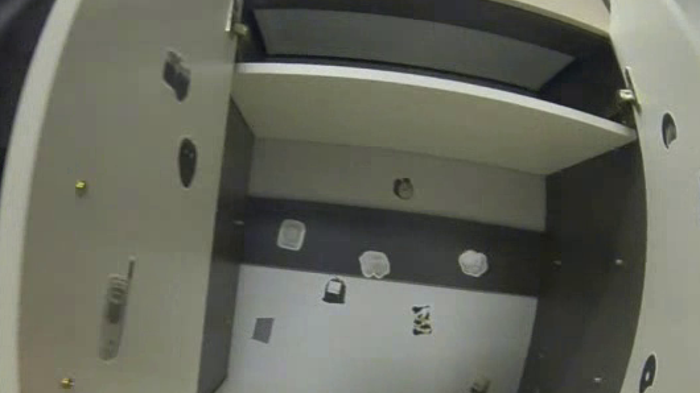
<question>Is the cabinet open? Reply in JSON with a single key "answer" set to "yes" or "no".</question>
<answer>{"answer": "yes"}</answer>
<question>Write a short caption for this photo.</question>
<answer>An open cabinet with small stickers or cutouts scattered over its doors and back.</answer>
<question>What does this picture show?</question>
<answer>It shows a tilted view into an open cabinet with pale doors, dark side walls, a light shelf across the upper part, and various small flat shapes on the doors and back.</answer>
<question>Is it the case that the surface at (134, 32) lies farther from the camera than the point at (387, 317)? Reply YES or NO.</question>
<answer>NO</answer>
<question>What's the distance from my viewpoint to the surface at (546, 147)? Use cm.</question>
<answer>55 cm</answer>
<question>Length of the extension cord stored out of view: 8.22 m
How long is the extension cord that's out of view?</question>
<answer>8.22 m</answer>
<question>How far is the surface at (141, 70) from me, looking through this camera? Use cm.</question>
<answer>21 cm</answer>
